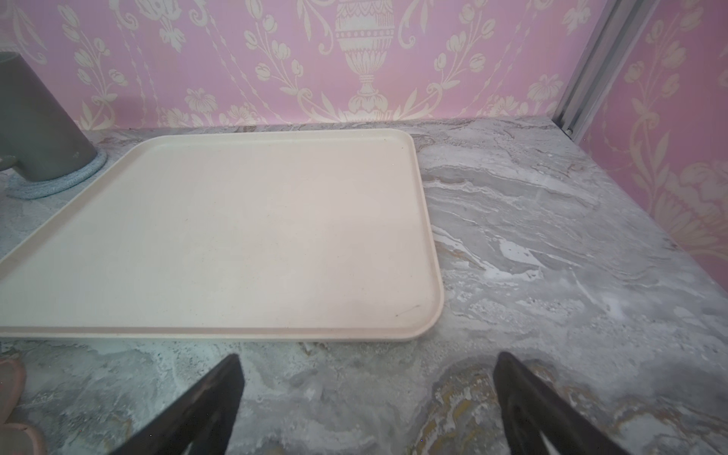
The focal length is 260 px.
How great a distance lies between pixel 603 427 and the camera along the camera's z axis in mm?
143

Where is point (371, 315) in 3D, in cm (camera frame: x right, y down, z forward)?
(0.4, 6.5, 19.0)

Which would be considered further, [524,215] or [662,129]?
[662,129]

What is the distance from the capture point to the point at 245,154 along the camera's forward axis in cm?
34.6

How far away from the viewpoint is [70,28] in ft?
1.191

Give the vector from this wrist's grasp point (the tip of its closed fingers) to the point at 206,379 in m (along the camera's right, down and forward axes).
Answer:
(-0.048, -0.005, -0.016)

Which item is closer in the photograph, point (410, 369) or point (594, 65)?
point (410, 369)

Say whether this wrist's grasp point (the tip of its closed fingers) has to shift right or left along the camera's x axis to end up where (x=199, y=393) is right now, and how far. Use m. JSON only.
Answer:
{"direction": "left", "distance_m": 0.047}

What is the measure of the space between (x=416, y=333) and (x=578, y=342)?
0.112 m

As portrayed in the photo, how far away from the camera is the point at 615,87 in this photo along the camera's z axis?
347 millimetres

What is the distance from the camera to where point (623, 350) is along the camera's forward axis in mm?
169

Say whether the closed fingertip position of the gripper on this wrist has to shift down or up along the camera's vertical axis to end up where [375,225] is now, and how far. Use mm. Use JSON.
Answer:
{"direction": "up", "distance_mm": 47}

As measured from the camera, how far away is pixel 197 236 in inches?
9.87

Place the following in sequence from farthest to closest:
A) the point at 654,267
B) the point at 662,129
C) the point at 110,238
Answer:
the point at 662,129
the point at 110,238
the point at 654,267

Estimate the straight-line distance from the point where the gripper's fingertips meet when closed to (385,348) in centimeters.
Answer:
8.9

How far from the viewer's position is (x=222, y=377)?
8.2cm

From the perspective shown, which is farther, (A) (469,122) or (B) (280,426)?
(A) (469,122)

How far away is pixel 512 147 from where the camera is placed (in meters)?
0.336

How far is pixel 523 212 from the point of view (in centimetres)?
25.7

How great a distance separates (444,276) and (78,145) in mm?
475

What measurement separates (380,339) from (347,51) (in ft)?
1.199

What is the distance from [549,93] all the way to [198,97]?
1.846 feet

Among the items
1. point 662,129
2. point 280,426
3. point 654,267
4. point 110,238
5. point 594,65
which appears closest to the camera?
point 280,426

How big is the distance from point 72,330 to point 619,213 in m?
0.480

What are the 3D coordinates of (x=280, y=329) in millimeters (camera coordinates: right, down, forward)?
(-62, 74, 186)

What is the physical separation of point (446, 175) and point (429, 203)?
5.2 centimetres

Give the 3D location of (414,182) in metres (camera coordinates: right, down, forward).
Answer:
(0.055, -0.041, 0.288)
